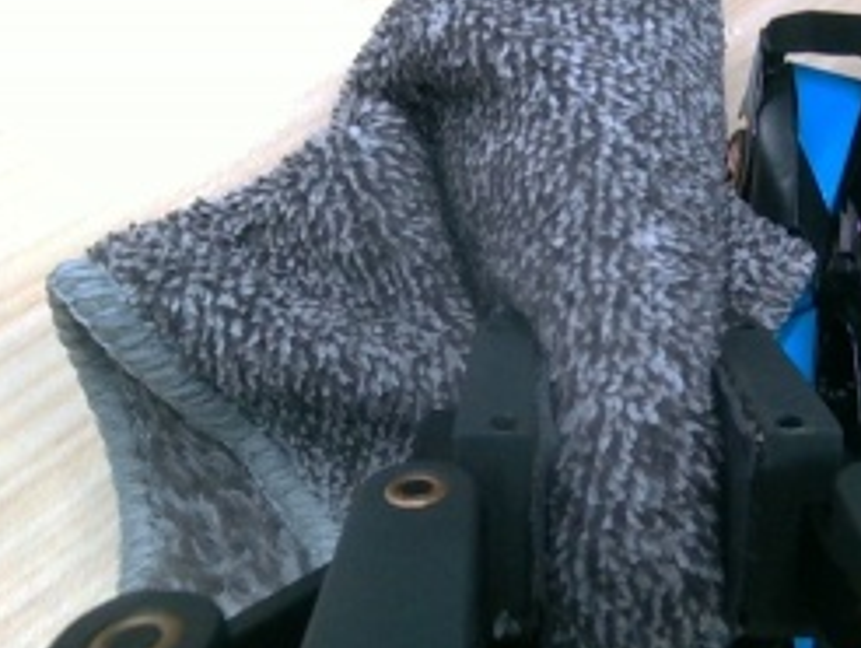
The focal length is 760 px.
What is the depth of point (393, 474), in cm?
7.2
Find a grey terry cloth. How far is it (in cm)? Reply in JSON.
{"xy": [502, 180], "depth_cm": 9.6}
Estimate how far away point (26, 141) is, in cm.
14.8
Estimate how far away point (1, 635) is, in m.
0.11
